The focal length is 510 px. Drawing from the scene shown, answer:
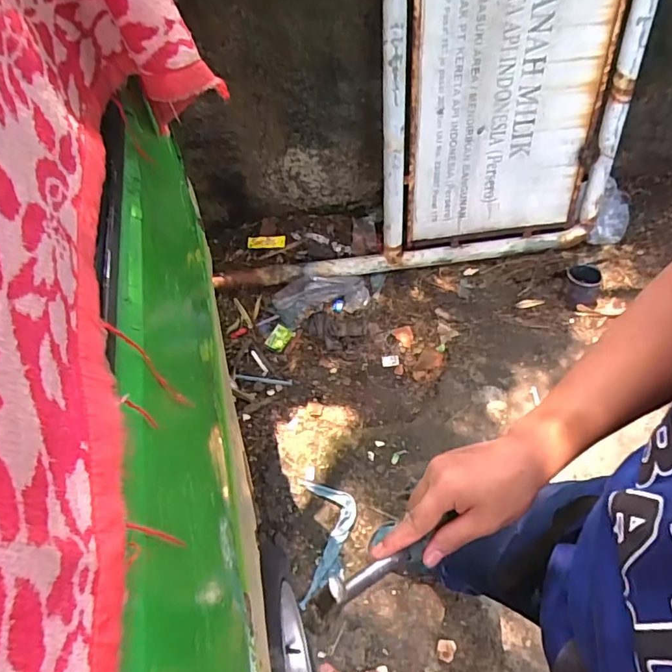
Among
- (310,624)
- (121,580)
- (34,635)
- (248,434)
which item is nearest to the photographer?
(34,635)

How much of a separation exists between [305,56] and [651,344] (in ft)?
4.089

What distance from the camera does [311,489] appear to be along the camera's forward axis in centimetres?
128.6

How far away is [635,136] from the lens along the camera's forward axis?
5.378 ft

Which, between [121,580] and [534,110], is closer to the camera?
[121,580]

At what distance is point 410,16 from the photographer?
4.034 ft

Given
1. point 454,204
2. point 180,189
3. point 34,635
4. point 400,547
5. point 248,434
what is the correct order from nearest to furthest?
point 34,635, point 400,547, point 180,189, point 248,434, point 454,204

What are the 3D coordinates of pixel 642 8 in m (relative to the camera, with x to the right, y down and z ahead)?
(0.728, -0.778, 1.258)

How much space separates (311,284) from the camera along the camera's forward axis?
1.565 metres

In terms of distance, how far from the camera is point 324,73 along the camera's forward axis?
139.7 cm

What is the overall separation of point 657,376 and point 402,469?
3.153 ft

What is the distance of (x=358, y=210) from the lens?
5.730ft

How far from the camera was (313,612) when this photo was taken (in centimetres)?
112.1

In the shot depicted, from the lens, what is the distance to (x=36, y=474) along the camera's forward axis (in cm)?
28.9

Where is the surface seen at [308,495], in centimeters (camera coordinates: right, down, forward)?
(-6.8, 40.1, 127.8)

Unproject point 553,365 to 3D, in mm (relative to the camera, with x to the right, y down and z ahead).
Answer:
(603, 84, 1435)

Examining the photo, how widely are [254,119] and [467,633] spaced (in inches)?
55.60

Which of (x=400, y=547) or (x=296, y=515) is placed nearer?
(x=400, y=547)

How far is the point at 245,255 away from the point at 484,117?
813mm

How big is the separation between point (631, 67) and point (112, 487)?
1.551 m

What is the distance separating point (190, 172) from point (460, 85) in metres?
0.794

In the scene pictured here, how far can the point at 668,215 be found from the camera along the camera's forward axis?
1717 mm

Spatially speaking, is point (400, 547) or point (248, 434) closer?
point (400, 547)
